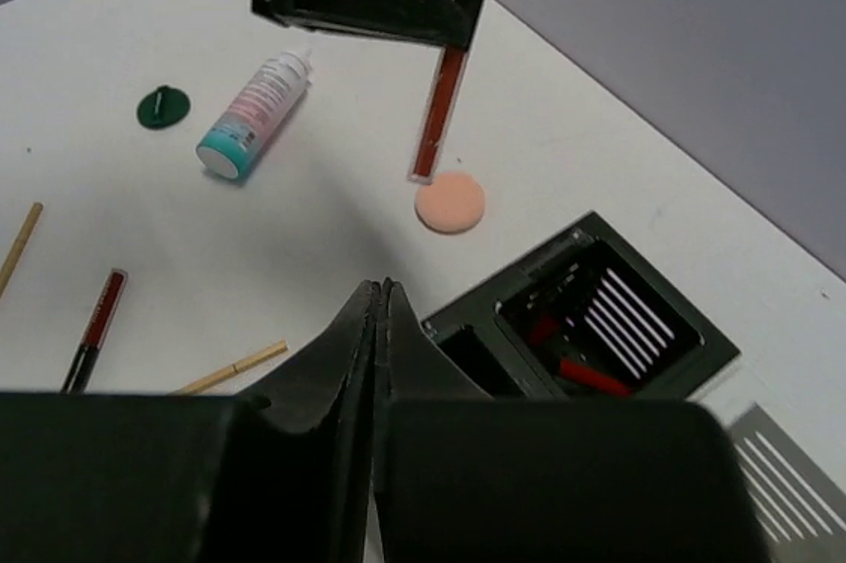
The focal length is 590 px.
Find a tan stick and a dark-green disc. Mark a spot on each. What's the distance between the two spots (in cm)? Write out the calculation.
Tan stick: pixel (17, 250), depth ≈ 49.3 cm
Dark-green disc: pixel (167, 104), depth ≈ 57.3 cm
Gap in the image plane ≈ 17.0 cm
Depth gap = 57.3 − 49.3 = 8.0 cm
Distance = √(gap in the image plane² + depth gap²) = √(17.0² + 8.0²) = 18.8 cm
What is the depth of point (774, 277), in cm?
45.4
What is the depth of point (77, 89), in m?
0.60
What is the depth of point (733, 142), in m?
0.47
